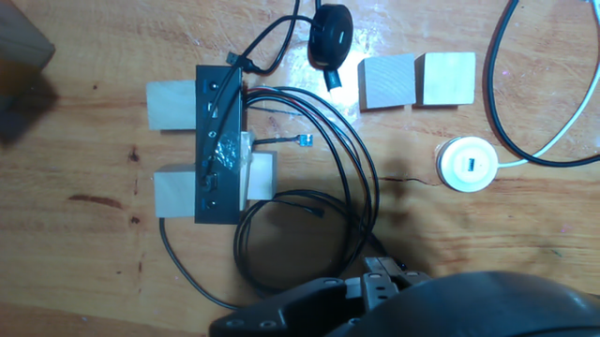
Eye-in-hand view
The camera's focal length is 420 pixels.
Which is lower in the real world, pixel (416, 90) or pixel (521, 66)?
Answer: Pixel (521, 66).
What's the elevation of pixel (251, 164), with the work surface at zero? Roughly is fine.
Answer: 5 cm.
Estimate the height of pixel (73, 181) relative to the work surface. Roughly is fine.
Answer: 0 cm.
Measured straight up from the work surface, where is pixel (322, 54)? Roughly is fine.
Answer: 4 cm.
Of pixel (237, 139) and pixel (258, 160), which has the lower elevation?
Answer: Pixel (258, 160).
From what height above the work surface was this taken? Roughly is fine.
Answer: 47 cm.
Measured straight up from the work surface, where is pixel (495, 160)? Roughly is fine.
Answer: 2 cm.
